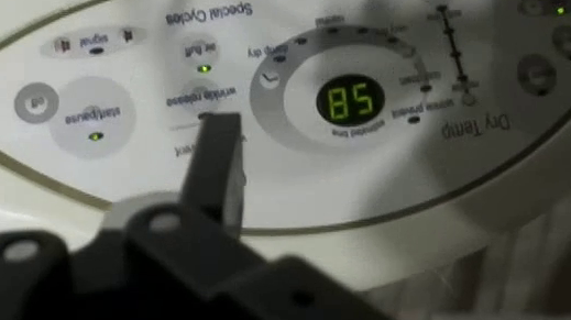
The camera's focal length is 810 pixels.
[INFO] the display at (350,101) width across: 3 cm
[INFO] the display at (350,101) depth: 38 cm
